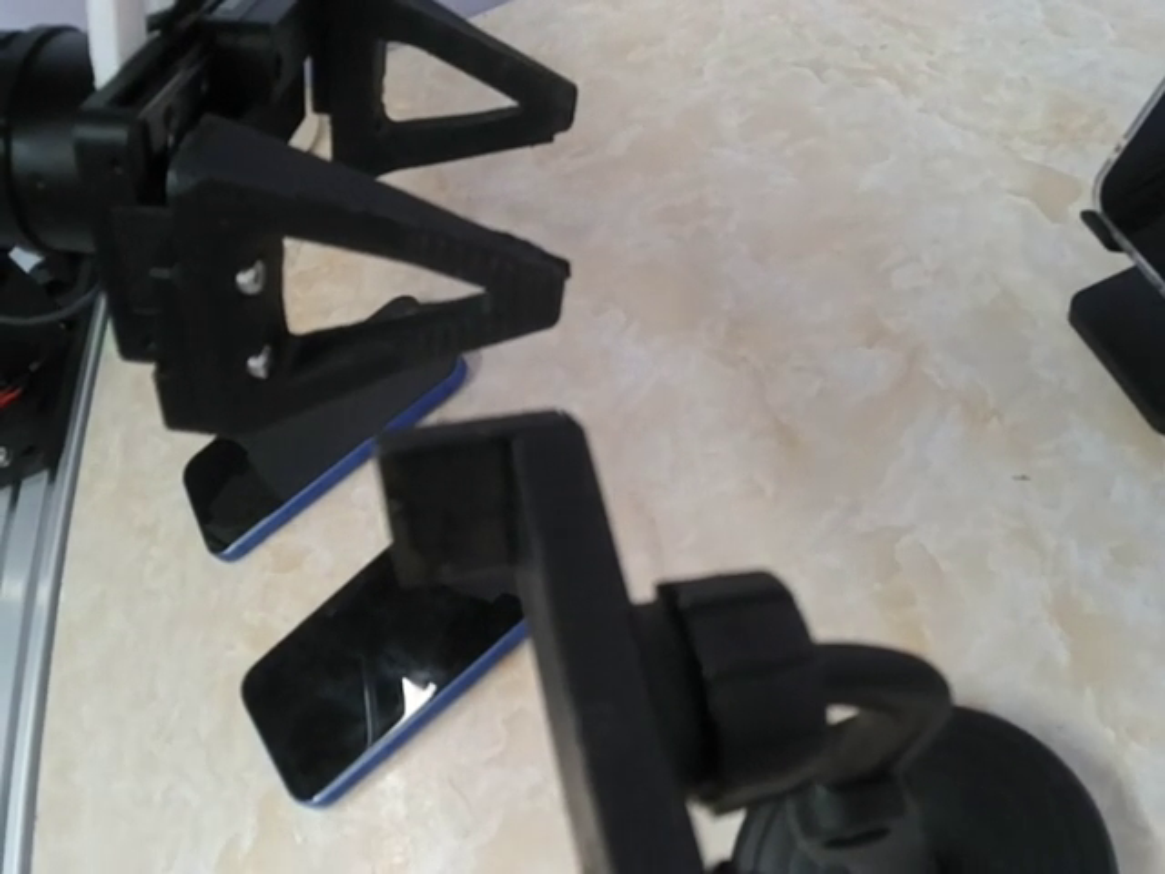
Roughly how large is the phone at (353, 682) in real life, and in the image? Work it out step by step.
Actual size ≈ 9.8 cm
Endpoints: (270, 756), (457, 591)
Size in the image = sqrt((457 - 270)^2 + (756 - 591)^2) = 249 px
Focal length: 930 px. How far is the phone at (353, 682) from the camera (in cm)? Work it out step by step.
Distance from the camera = focal length * actual size / size in the image = 930 * 9.8 / 249 = 36.6 cm
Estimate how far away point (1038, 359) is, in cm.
33.2
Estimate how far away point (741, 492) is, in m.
0.34
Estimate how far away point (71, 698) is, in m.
0.39
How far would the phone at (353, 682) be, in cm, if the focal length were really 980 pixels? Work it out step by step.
Distance from the camera = focal length * actual size / size in the image = 980 * 9.8 / 249 = 38.6 cm
